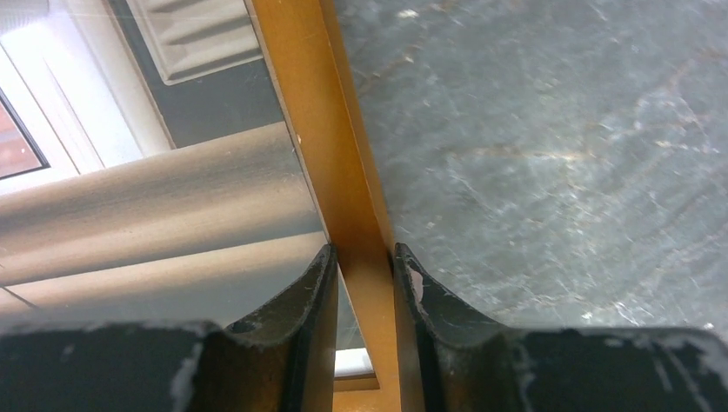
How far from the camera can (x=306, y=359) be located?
7.0 cm

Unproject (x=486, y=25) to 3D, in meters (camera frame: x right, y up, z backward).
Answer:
(0.040, 0.059, -0.121)

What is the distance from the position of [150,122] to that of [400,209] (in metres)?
0.108

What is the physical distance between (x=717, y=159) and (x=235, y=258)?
0.641 ft

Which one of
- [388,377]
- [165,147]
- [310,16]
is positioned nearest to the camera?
[310,16]

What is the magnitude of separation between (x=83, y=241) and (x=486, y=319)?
0.645ft

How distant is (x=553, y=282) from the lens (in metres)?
0.157

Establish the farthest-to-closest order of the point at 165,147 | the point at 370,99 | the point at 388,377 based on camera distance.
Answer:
the point at 388,377, the point at 165,147, the point at 370,99

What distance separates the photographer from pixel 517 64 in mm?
124

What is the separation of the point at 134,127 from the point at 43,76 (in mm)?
39

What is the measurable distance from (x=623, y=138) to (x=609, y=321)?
0.271 feet

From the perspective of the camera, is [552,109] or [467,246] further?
[467,246]

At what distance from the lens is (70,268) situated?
0.642ft

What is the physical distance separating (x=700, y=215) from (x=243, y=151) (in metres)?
0.178

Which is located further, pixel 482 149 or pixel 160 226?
pixel 160 226

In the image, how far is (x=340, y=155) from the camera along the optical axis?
0.131 metres

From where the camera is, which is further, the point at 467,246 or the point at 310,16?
the point at 467,246

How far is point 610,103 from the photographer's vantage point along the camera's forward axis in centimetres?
12.5

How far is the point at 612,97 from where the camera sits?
124mm

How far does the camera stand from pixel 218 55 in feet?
0.457

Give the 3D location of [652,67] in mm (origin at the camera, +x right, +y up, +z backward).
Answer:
(93, 45, -119)

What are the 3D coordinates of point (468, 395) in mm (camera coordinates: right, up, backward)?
(14, -25, -50)

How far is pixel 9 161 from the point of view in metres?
0.172
